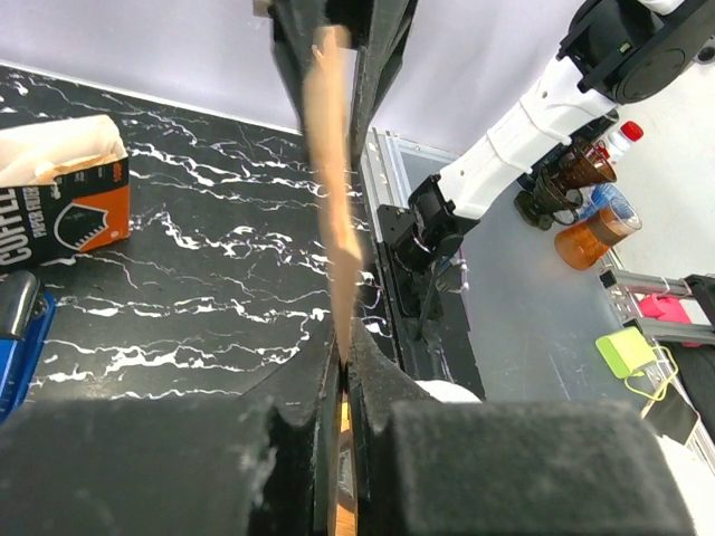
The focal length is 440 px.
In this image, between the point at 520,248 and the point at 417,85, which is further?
the point at 520,248

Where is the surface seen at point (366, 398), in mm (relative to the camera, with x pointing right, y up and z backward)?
(3, -23, -78)

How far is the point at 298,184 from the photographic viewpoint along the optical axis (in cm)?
66.3

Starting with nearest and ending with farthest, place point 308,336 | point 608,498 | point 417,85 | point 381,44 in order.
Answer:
1. point 608,498
2. point 381,44
3. point 308,336
4. point 417,85

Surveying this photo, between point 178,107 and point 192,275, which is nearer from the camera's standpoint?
point 192,275

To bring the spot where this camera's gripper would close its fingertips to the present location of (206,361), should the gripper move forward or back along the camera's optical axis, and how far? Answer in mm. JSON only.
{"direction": "forward", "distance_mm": 314}

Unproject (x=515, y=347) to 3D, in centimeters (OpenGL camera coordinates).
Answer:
(25.4, -11.7, -66.6)

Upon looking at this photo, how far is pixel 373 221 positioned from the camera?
0.688 m

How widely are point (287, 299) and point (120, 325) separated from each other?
18.8 cm

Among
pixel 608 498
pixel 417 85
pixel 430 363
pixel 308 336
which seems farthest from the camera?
pixel 417 85

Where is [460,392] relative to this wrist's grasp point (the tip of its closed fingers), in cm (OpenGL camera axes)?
(7.4, -5.9, -13.2)

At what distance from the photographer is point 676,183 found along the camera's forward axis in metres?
0.870

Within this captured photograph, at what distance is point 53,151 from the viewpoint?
1.267ft

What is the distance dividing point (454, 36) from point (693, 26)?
15.58 inches

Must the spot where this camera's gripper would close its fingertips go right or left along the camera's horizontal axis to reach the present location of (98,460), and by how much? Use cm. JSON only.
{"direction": "left", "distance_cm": 1.6}

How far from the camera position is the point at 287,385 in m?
0.086

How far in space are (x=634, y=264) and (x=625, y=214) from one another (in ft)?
0.660

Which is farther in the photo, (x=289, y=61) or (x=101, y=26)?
(x=101, y=26)

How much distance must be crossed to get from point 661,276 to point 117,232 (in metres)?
1.001

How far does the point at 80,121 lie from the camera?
404 millimetres

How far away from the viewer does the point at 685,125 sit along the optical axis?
84.9cm

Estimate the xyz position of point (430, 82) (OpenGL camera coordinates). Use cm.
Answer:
(14.0, 32.4, -74.9)

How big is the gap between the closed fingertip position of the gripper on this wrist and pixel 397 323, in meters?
0.452

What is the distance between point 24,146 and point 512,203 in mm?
794

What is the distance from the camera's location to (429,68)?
2.387 ft

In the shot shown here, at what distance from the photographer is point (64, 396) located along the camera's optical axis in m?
0.393

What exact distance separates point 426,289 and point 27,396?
472 mm
